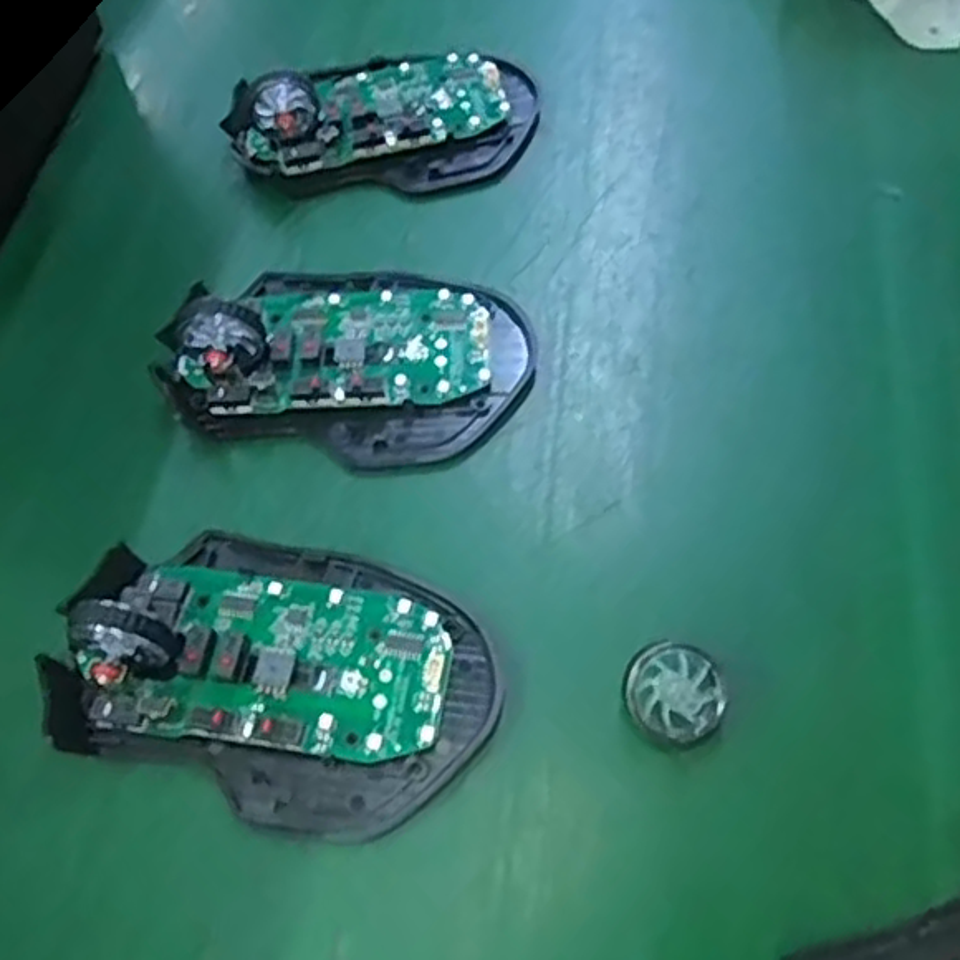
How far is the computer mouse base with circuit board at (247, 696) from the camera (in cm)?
23.9
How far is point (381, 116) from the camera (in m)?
0.341
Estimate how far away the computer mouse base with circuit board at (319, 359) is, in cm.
29.4
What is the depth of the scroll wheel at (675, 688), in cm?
23.6
